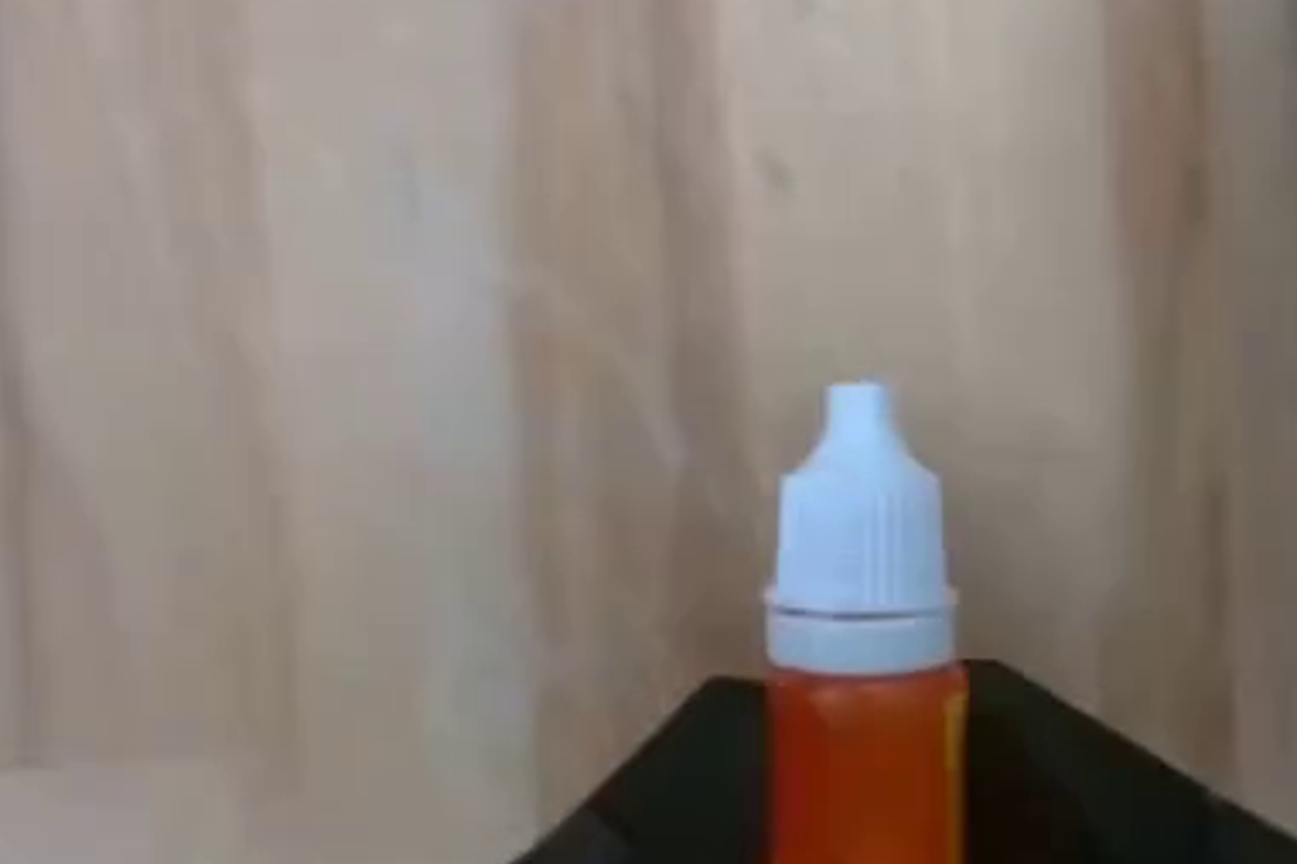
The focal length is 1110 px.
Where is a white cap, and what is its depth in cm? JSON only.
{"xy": [861, 599], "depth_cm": 9.4}
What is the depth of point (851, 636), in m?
0.09
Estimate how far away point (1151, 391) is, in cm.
10.9
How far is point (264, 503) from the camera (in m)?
0.11
